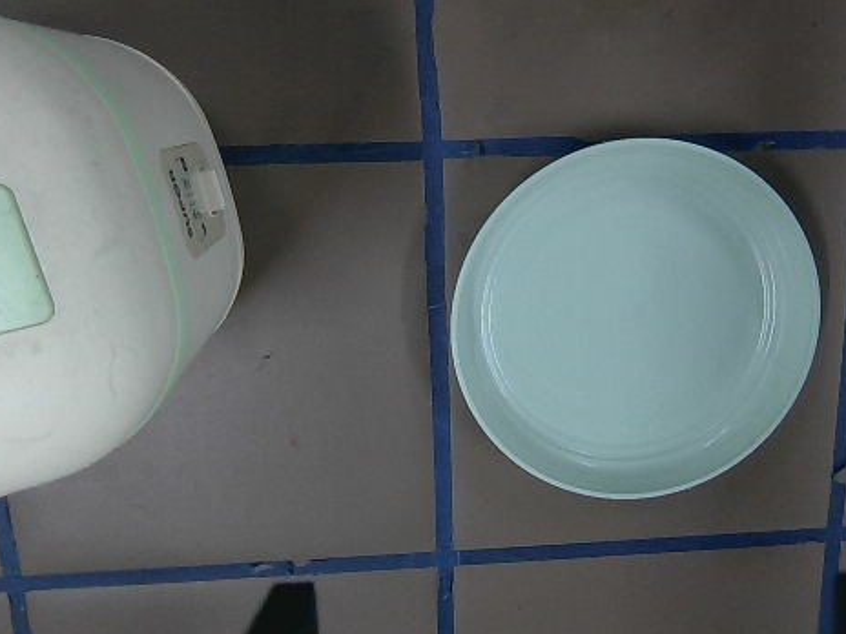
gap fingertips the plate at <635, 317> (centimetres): 31.7
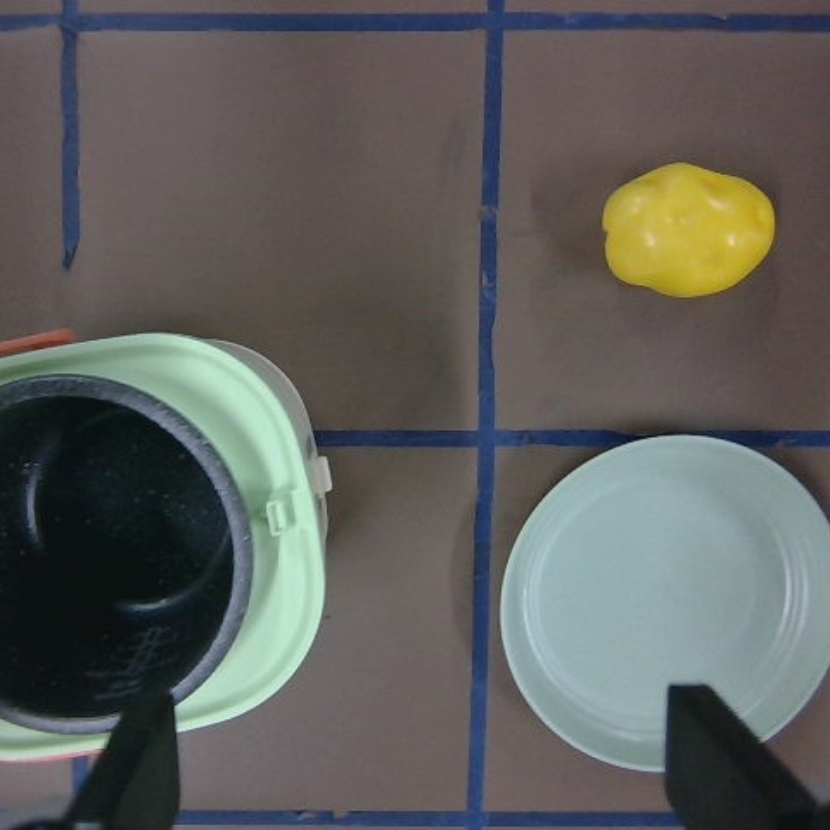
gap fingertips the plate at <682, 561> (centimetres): 36.8
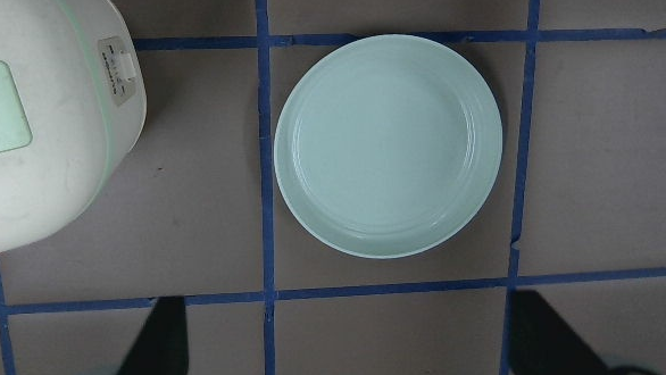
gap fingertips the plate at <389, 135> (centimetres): 31.9
